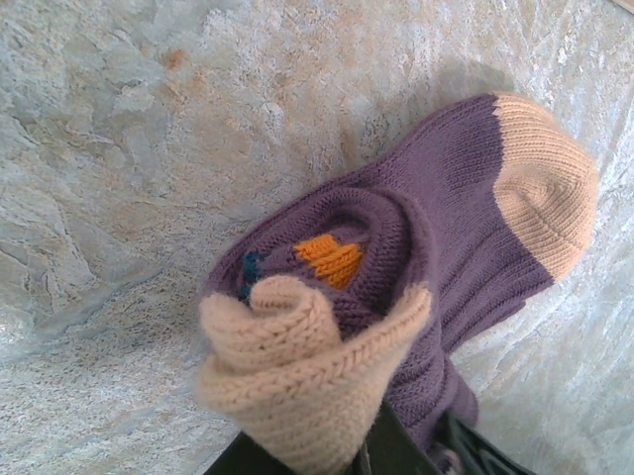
- Between the sock located at (466, 218) and the desk located at (119, 148), what's the distance? [centimeters] Number only.
= 10.2
- What's the as-the-crow-flies distance from pixel (89, 359) to pixel (325, 16)? [centimeters] Number only.
= 10.7
- Looking at this photo, what's the depth of pixel (325, 16)? [centimeters] Number only.
= 9.9
- Calculate the distance from pixel (166, 66) to pixel (531, 324). [centimeters] Number only.
= 18.4
- How far does the sock located at (466, 218) lie from the point of view of this shot? [centimeters] Number only.
= 12.6
- Depth order question: does pixel (531, 324) come after pixel (166, 66) going away from the camera? Answer yes or no.
= yes
- Is pixel (514, 398) set back farther from the camera than pixel (285, 68)? Answer yes or no.
= yes
- Find the distance between pixel (267, 302) and pixel (514, 398). [centimeters] Number only.
= 18.1
